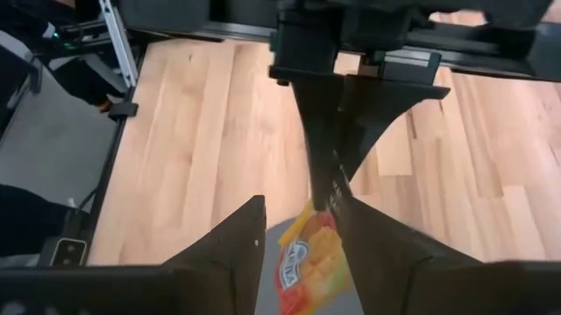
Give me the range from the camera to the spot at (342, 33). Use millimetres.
109 mm.

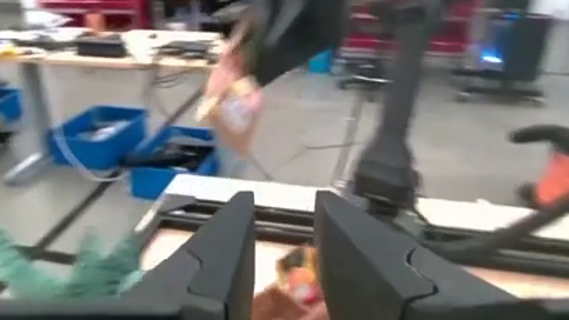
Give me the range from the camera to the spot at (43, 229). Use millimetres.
2096 mm.

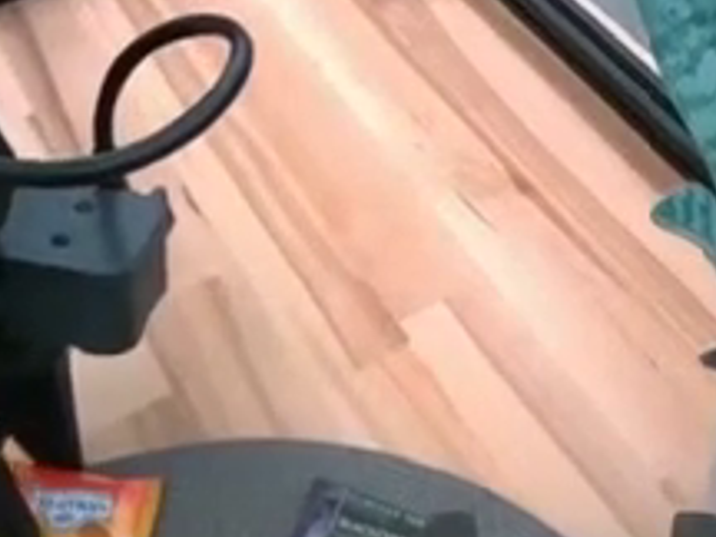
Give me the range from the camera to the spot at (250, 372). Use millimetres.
458 mm.

